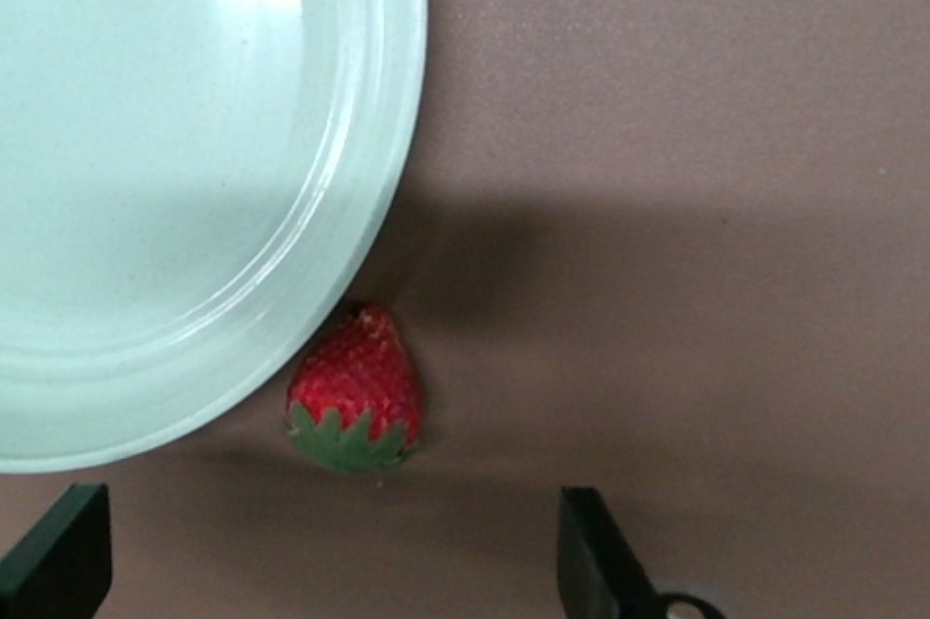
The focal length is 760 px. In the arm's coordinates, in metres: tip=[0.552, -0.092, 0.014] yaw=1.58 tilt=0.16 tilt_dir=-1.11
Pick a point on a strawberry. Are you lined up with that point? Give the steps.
Strawberry: at (353, 394)
Spot straight below the gripper: (352, 461)
Gap right in the picture ≈ 0.004 m
Gap up in the picture ≈ 0.023 m
Picture right, in the arm's axes = (cos(yaw), sin(yaw)) = (cos(1.58), sin(1.58)) = (-0.009, 1.000)
Picture up, in the arm's axes = (-sin(yaw), cos(yaw)) = (-1.000, -0.009)
Move = gap right × picture right + gap up × picture up = 0.004 × (-0.009, 1.000) + 0.023 × (-1.000, -0.009) = (-0.023, 0.004) m
Target = tip + move = (0.552, -0.092) + (-0.023, 0.004) = (0.529, -0.088) m
Distance to move = √((-0.023)² + 0.004²) = 0.023 m
Lined up (within 0.02 m)? 0.023 ≥ 0.02, so no
